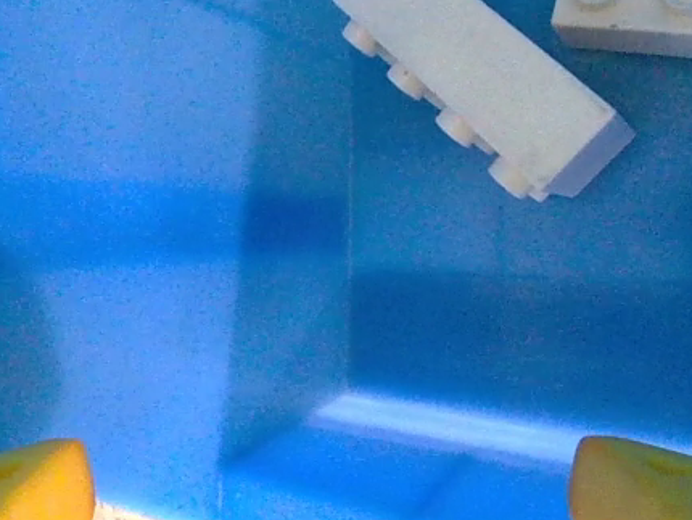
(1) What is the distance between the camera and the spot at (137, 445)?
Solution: ~12.5 cm
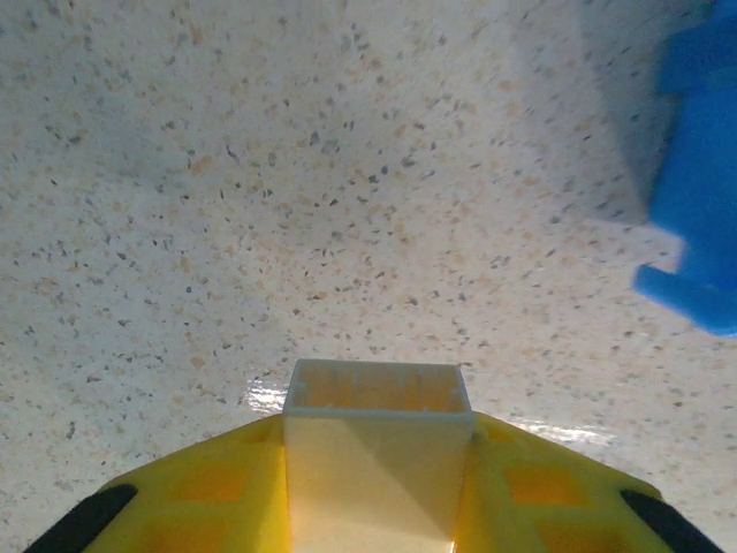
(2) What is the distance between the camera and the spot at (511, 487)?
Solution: ~6.9 cm
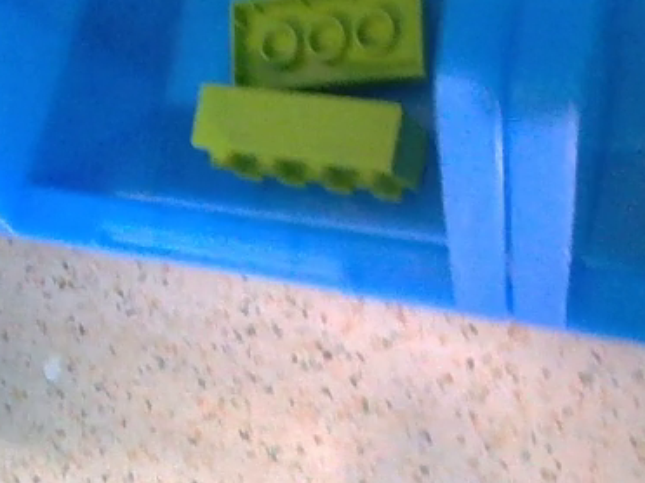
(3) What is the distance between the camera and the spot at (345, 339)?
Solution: ~22.3 cm
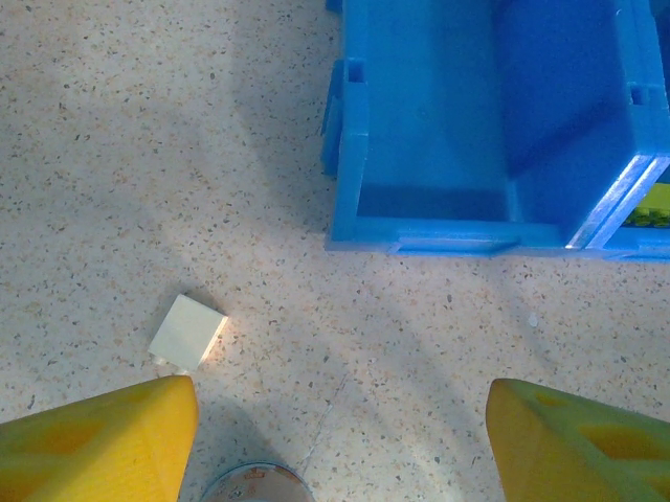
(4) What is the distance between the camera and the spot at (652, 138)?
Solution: ~19.6 cm
